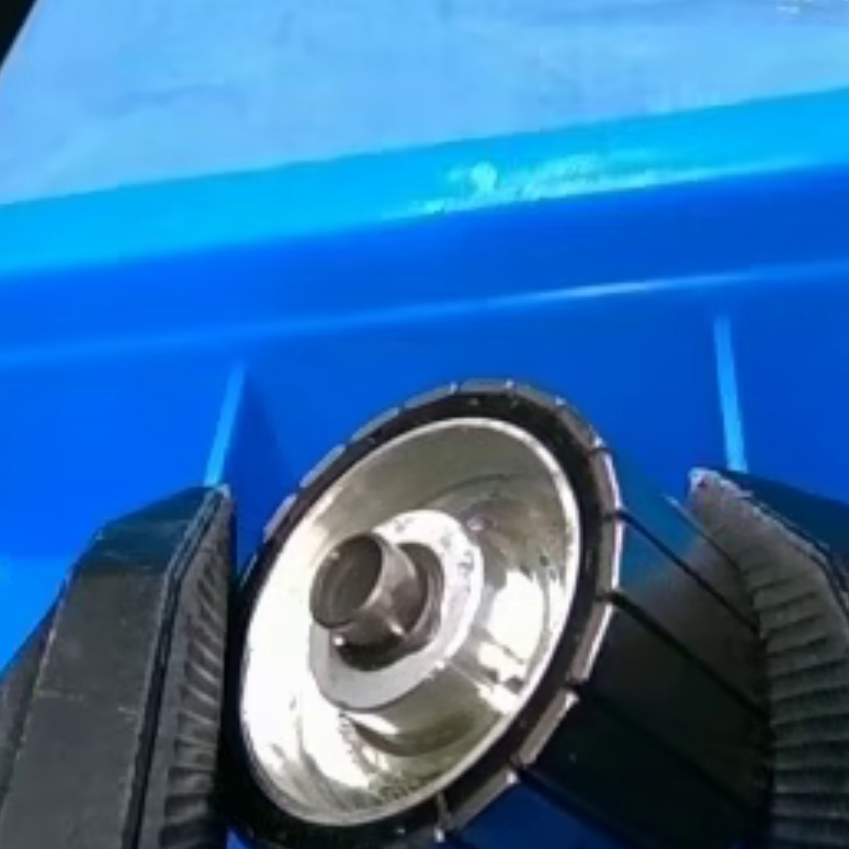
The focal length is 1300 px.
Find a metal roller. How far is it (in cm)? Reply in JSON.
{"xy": [495, 705], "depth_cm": 7.7}
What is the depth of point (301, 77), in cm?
26.9
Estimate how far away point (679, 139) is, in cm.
12.7
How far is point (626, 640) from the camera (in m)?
0.074
